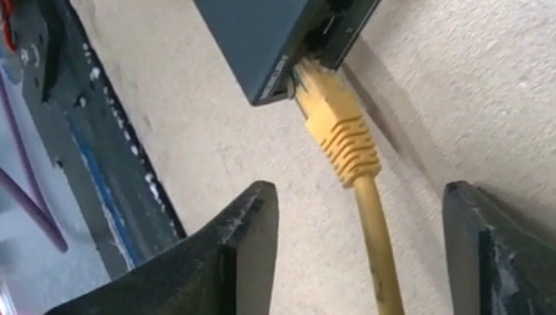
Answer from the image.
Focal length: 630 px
Does the spot at 96,20 appear closer to the camera than the spot at 506,281 in this picture?
(1) Yes (2) No
2
Say which is more distant from the camera: the spot at 195,72 or the spot at 0,33.
(1) the spot at 195,72 (2) the spot at 0,33
2
What's the camera's distance to the spot at 540,97?
(1) 0.06 m (2) 0.03 m (3) 0.02 m (4) 0.12 m
4
How far away from the viewer does the spot at 406,6 sit?
(1) 0.15 m (2) 0.28 m
1
Determine whether the spot at 366,150 is positioned at a distance of less than 0.3 m from the camera.
(1) Yes (2) No
1
